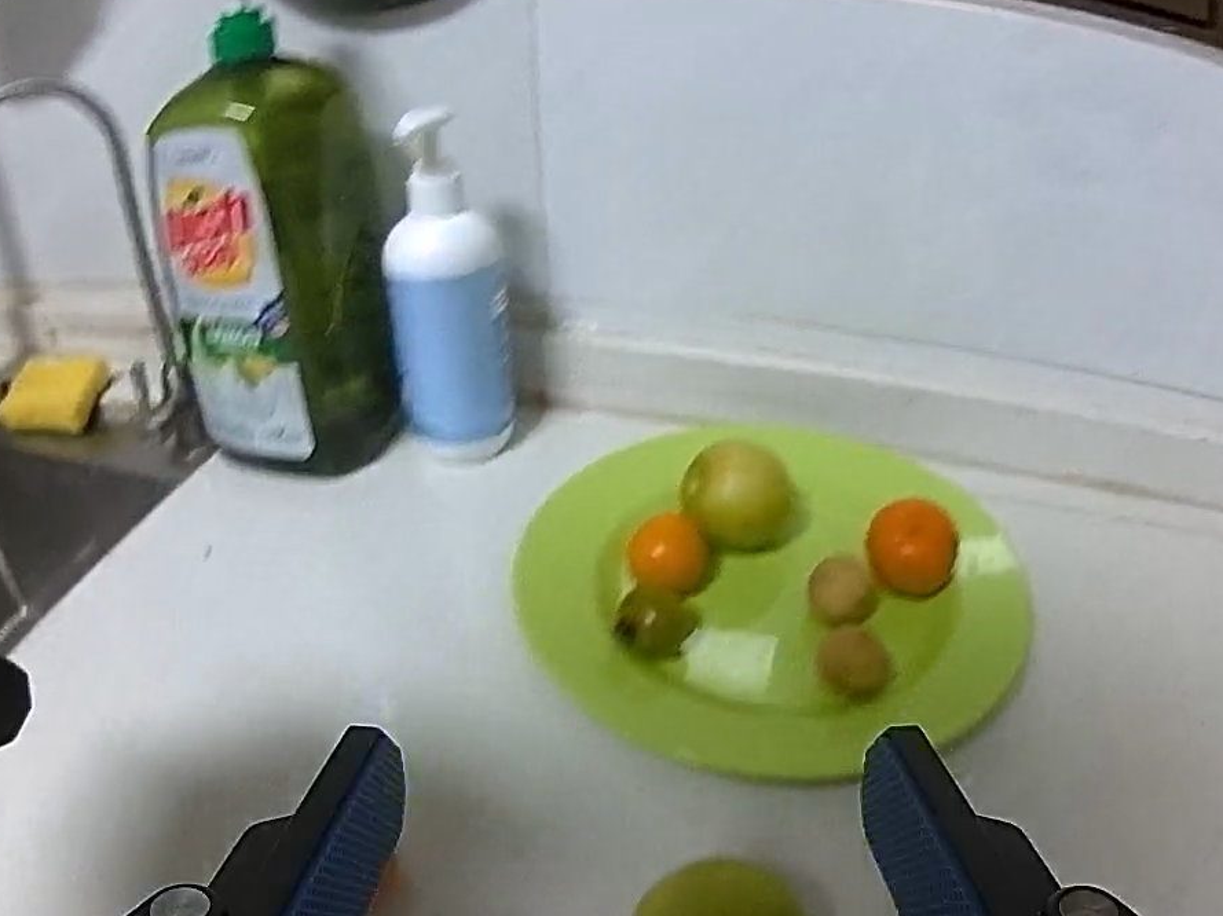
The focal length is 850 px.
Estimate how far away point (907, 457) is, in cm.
41.9
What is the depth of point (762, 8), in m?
0.360
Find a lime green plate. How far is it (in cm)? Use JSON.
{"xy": [966, 704], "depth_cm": 29.3}
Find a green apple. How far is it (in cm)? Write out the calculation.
Pixel: (735, 495)
Edges: (699, 451), (785, 541)
Span in the image = sqrt((785 - 699)^2 + (541 - 451)^2) = 124 px
True span ≈ 5.5 cm
Depth = focal length * true span / span in the image = 850 * 5.5 / 124 = 37.7 cm
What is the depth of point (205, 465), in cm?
46.5
